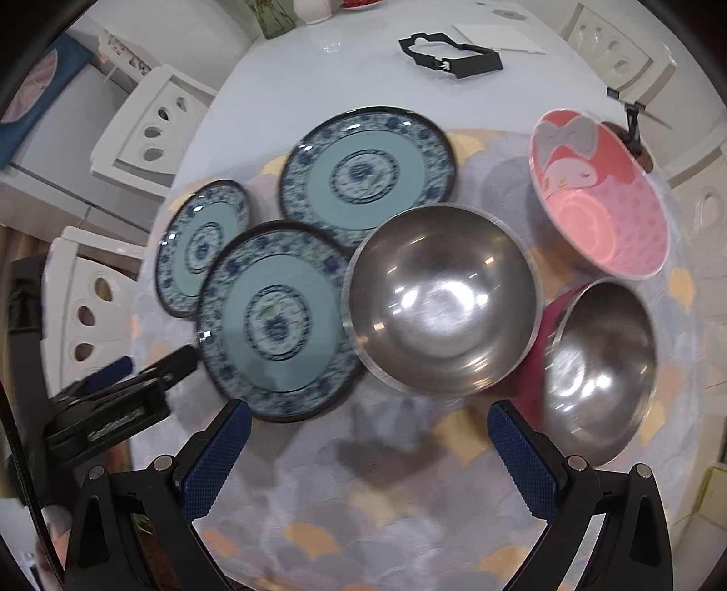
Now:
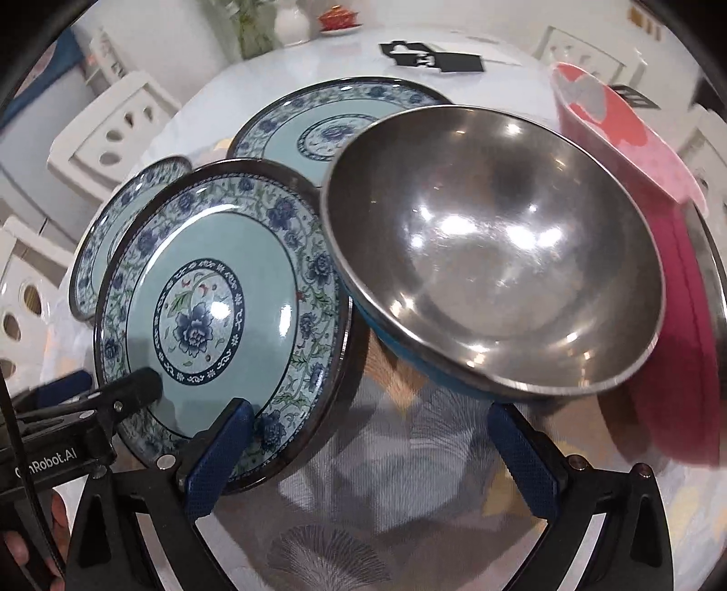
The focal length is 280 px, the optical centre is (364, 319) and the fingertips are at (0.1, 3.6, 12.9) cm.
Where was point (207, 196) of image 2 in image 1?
[278, 241]
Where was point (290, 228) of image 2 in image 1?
[336, 275]
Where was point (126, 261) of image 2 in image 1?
[217, 278]
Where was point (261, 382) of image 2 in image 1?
[321, 361]
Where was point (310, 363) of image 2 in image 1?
[348, 352]
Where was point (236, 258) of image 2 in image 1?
[302, 288]
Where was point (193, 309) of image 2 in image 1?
[275, 317]
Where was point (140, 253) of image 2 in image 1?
[228, 273]
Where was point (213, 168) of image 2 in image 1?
[281, 224]
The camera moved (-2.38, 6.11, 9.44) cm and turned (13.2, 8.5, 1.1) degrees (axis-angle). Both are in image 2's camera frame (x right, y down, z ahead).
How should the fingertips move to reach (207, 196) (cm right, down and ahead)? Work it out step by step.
In image 1: (278, 241)
Lens distortion: too large to triangulate
Depth ≈ 14.1 cm
Right of the camera ≈ -9.7 cm
Down from the camera ≈ -7.6 cm
From the fingertips = (right, down, depth) − fingertips = (-9.7, -7.6, 14.1) − (0.1, 3.6, 12.9) = (-9.8, -11.2, 1.2) cm
Would closing now pinch that exact spot? no
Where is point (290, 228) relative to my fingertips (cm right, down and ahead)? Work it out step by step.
In image 1: (336, 275)
Lens distortion: small
With the camera's turn undone = (336, 275) rotated by (-13.2, -8.5, -1.1) degrees = (293, 341)
Shift in y = 341 − 228 = 113 px
Pixels from centre = 341 − 319 = 22 px
Depth = (focal length × move down − pixels from centre × move ahead) ÷ shift = (280 × 6.11 − 22 × 9.44) ÷ 113 = (1710.8 − 207.68) ÷ 113 = 1503.12 ÷ 113 = 13.3 cm
Right of the camera ≈ -3.7 cm
Down from the camera ≈ -4.6 cm
From the fingertips = (right, down, depth) − fingertips = (-3.7, -4.6, 13.3) − (0.1, 3.6, 12.9) = (-3.8, -8.2, 0.4) cm
Would closing now pinch that exact spot? no
